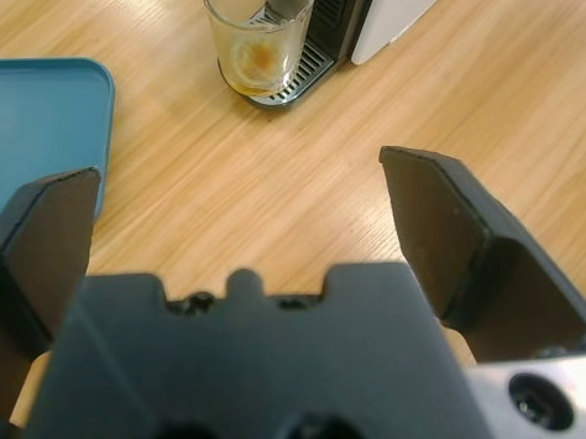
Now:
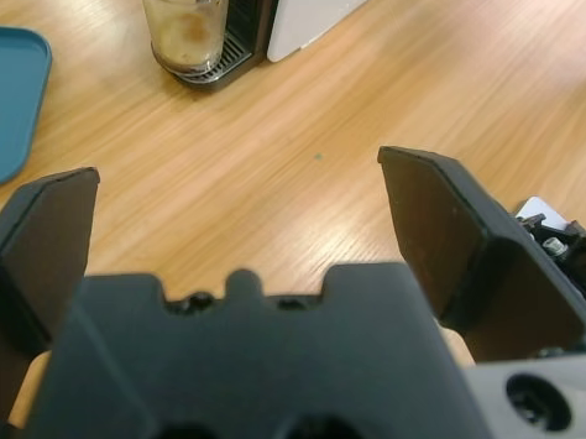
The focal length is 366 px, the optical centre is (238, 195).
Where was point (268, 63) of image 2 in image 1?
[352, 66]
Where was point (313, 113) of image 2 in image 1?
[410, 124]
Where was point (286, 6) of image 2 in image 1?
[381, 6]
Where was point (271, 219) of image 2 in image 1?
[368, 259]
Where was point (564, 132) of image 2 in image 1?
out of view
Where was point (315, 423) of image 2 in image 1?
on the gripper
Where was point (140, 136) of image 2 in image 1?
[213, 169]
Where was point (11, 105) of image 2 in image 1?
[79, 145]
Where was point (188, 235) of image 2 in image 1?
[275, 281]
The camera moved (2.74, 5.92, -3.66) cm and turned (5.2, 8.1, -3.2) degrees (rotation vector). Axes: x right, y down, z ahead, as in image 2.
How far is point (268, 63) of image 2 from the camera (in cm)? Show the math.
Match in image 1: (352, 66)
Lens distortion: small
With the camera's turn undone = (352, 66) rotated by (-5.2, -8.1, 3.2) degrees = (301, 111)
Disparity in y = 111 − 63 = 48 px
Pixels from centre = 111 − 195 = -84 px
Depth = (focal length × move down − pixels from centre × move ahead) / disparity = (366 × 5.92 − (-84) × (-3.66)) / 48 = (2166.72 − 307.44) / 48 = 1859.28 / 48 = 38.7 cm
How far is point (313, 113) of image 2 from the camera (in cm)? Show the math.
Match in image 1: (410, 124)
Lens distortion: small
With the camera's turn undone = (410, 124) rotated by (-5.2, -8.1, 3.2) degrees = (351, 168)
Disparity in y = 168 − 113 = 55 px
Pixels from centre = 168 − 195 = -27 px
Depth = (focal length × move down − pixels from centre × move ahead) / disparity = (366 × 5.92 − (-27) × (-3.66)) / 55 = (2166.72 − 98.82) / 55 = 2067.9 / 55 = 37.6 cm
